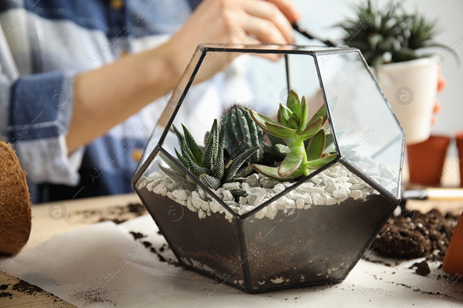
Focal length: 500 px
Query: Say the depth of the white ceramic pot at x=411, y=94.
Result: Somewhere near 529 millimeters.
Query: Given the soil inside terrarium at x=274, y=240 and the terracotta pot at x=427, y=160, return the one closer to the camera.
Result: Looks like the soil inside terrarium.
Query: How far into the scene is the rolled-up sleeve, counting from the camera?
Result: Looks like 576 millimeters.
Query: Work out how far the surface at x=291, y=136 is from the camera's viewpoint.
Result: I'd estimate 353 millimeters.
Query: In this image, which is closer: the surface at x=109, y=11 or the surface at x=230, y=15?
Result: Looks like the surface at x=230, y=15.
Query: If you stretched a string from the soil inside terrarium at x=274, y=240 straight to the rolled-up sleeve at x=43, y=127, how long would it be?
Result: It's about 349 millimeters.
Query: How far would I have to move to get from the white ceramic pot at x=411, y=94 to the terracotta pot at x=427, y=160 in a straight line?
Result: The distance is about 114 millimeters.
